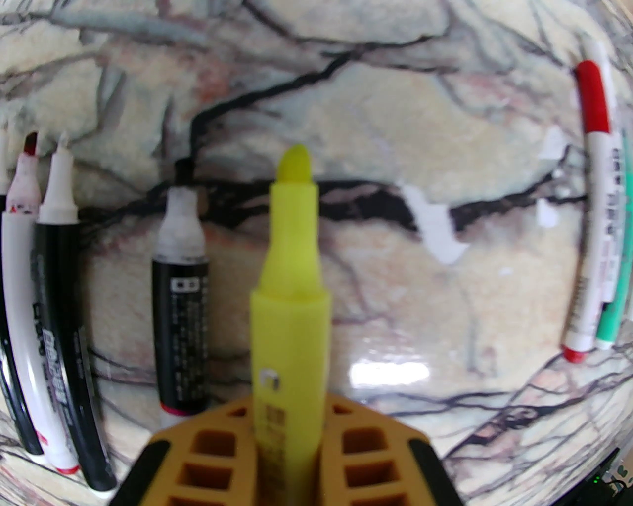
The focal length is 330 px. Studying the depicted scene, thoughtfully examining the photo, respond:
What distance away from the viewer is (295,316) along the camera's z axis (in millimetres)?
51

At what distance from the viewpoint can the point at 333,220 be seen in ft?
0.30

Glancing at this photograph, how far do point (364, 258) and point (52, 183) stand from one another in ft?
0.30

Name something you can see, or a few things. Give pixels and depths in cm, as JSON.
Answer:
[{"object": "yellow highlighter", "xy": [290, 296], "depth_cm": 5.2}]

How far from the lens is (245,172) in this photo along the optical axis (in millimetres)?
88

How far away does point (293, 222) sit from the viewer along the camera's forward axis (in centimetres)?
5.3

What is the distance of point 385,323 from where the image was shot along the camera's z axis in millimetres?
96

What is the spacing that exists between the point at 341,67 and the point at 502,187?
6.7cm

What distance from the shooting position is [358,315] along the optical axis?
95 millimetres

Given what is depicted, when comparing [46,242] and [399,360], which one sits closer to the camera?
[46,242]

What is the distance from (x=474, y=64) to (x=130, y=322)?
14.3cm

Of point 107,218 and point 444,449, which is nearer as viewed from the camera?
point 107,218

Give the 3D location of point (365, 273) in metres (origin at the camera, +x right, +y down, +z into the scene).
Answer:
(0.022, 0.009, 0.094)

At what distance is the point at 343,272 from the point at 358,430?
4.4 centimetres

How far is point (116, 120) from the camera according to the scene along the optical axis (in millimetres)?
82

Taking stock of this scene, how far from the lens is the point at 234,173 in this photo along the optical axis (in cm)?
8.7

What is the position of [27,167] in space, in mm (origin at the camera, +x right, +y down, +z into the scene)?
(-78, -23, 72)
